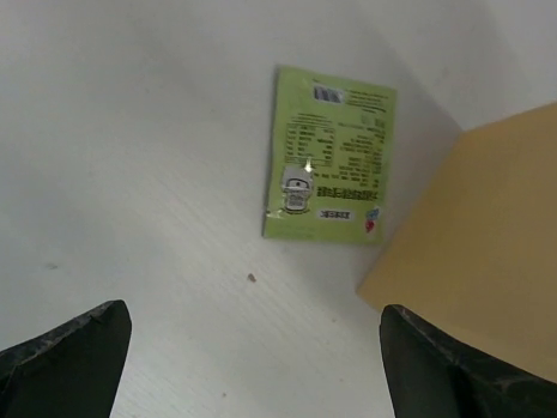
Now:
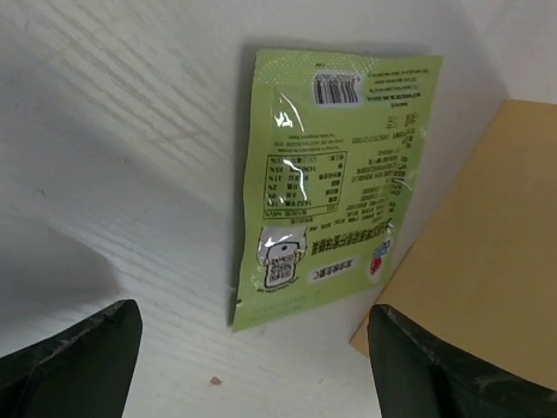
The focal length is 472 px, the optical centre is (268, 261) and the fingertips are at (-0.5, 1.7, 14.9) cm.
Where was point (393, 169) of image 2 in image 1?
[371, 151]
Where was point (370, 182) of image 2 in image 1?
[354, 154]
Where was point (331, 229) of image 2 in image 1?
[329, 180]
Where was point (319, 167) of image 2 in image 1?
[317, 134]
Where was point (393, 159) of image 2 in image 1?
[369, 144]
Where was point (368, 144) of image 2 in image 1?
[349, 128]
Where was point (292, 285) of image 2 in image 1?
[305, 215]
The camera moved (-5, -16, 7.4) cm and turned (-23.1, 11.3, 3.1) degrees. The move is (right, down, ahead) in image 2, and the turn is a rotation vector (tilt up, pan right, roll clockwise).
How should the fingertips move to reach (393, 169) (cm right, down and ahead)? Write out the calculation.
In image 1: (371, 151)
Lens distortion: small
Without the rotation = (371, 151) rotated by (23.1, -11.3, -3.1) degrees = (273, -83)
Shift in y = -83 - 169 = -252 px
Pixels from centre = -83 - 261 = -344 px
Depth = (focal length · move down - pixels from centre · move ahead) / shift = (472 · (-16) - (-344) · 7.4) / (-252) = (-7552 - (-2545.6)) / (-252) = -5006.4 / (-252) = 19.9 cm
Right of the camera = (x - centre x) · depth / focal length = (393 - 268) · 19.9 / 472 = 5.3 cm
Down from the camera = (y - centre y) · depth / focal length = (169 - 261) · 19.9 / 472 = -3.9 cm
From the fingertips = (right, down, depth) - fingertips = (5.3, -3.9, 19.9) - (-0.5, 1.7, 14.9) = (5.8, -5.6, 5.0) cm
Would closing now pinch that exact spot? no
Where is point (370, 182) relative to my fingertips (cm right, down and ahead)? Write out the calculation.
In image 1: (354, 154)
Lens distortion: small
Without the rotation = (354, 154) rotated by (23.1, -11.3, -3.1) degrees = (254, -80)
Shift in y = -80 - 182 = -262 px
Pixels from centre = -80 - 261 = -341 px
Depth = (focal length · move down - pixels from centre · move ahead) / shift = (472 · (-16) - (-341) · 7.4) / (-262) = (-7552 - (-2523.4)) / (-262) = -5028.6 / (-262) = 19.2 cm
Right of the camera = (x - centre x) · depth / focal length = (370 - 268) · 19.2 / 472 = 4.1 cm
Down from the camera = (y - centre y) · depth / focal length = (182 - 261) · 19.2 / 472 = -3.2 cm
From the fingertips = (right, down, depth) - fingertips = (4.1, -3.2, 19.2) - (-0.5, 1.7, 14.9) = (4.6, -4.9, 4.3) cm
Would closing now pinch that exact spot? no
